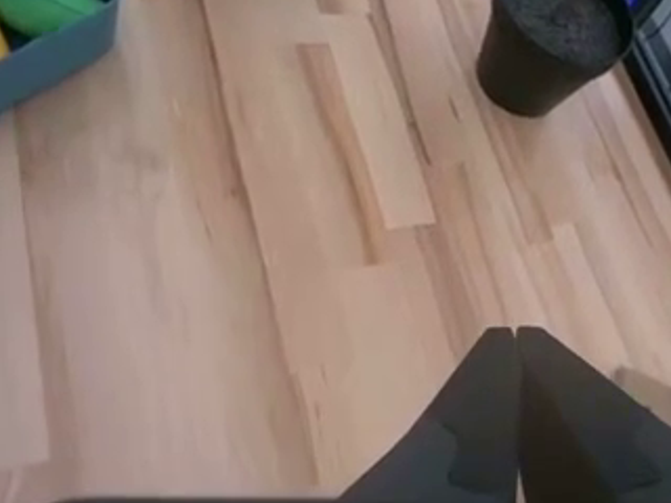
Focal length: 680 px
closer to camera: the surface at [131, 263] or the surface at [621, 189]? Answer in a sentence.
The surface at [131, 263] is closer.
closer to camera: the surface at [296, 200] or the surface at [500, 386]? Answer in a sentence.
The surface at [500, 386] is closer.
Guess how far the surface at [74, 78] is from the lens. Tell me briefly.
51.5 centimetres, roughly.
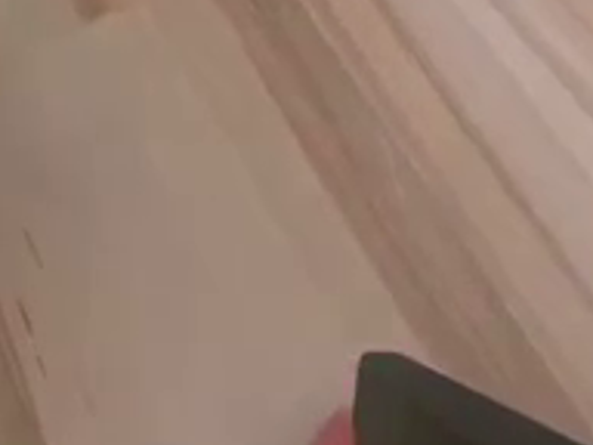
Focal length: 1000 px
Guess how far the surface at [44, 387] is from the lens. Tell me briefly.
28.3 centimetres, roughly.
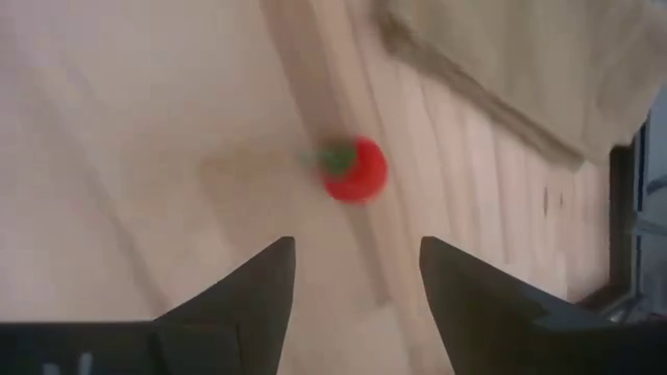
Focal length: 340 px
Guess how far the surface at [485, 265] is from the lens. Tell me briefly.
8.6 centimetres, roughly.
